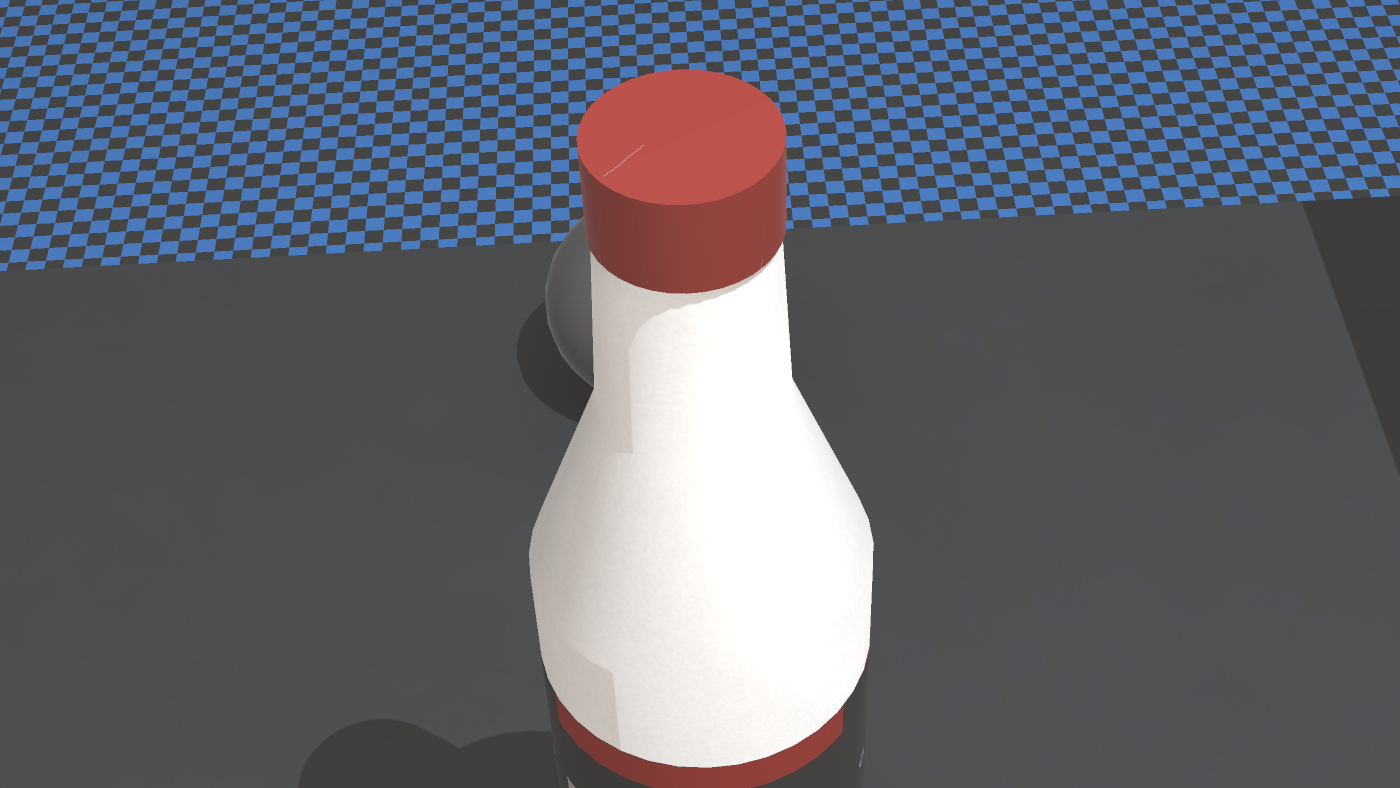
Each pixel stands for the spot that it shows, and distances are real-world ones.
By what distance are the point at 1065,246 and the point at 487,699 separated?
222 mm

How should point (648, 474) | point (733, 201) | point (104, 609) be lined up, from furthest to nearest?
point (104, 609), point (648, 474), point (733, 201)

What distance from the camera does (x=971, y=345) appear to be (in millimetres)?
601

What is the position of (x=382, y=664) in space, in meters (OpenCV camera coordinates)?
(-0.078, 0.067, 0.532)

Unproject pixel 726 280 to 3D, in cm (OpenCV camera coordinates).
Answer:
(0.4, -1.6, 31.0)

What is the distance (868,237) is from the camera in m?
0.632

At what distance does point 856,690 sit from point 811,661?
27mm

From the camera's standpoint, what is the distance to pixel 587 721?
376mm

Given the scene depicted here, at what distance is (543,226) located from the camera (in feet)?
5.716

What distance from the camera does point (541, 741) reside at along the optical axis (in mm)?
515

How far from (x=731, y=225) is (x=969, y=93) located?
157.2 centimetres

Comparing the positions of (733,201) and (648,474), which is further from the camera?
(648,474)

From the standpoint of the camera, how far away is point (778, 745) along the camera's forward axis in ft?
1.223

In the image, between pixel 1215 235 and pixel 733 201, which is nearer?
pixel 733 201

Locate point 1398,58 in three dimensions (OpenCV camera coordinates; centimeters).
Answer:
(60.0, -28.8, 185.6)

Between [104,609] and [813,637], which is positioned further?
[104,609]

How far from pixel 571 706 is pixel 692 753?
0.079 feet

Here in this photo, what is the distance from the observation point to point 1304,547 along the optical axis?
0.548 m

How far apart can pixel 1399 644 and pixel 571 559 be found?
0.258 m

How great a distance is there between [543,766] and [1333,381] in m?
0.241

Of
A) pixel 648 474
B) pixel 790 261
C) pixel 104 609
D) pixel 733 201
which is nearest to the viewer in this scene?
pixel 733 201

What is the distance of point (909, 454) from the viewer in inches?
22.59

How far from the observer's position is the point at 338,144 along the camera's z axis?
1820mm
